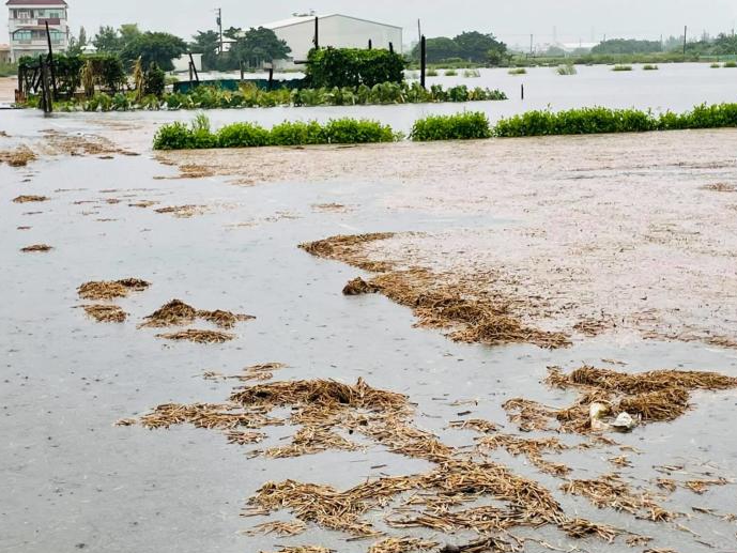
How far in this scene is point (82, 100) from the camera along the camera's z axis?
48671mm

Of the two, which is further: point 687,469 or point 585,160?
point 585,160

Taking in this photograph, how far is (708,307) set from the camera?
24.4 ft

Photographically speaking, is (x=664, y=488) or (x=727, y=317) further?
(x=727, y=317)

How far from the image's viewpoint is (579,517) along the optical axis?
397cm

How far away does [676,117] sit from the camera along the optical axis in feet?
94.9

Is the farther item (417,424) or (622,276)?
(622,276)

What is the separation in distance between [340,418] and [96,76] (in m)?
48.2

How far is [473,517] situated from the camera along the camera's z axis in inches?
157

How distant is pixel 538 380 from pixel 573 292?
8.00 ft

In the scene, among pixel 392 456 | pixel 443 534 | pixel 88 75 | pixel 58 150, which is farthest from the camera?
pixel 88 75

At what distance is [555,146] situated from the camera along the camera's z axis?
78.3 feet

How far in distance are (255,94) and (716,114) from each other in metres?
25.1

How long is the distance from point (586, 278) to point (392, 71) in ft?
141

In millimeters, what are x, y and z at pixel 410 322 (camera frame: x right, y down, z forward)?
(295, 325, 7245)

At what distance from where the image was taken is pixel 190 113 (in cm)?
4411

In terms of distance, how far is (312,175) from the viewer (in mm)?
17901

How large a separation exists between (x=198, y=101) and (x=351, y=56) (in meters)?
8.05

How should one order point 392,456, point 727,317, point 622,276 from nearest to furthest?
point 392,456 → point 727,317 → point 622,276

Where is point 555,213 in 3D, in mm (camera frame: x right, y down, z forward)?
(2317, -780, 12744)

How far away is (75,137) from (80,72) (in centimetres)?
2277

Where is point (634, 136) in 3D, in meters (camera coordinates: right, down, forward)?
(6.78, -3.56, 26.25)

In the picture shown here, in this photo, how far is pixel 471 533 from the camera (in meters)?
3.85
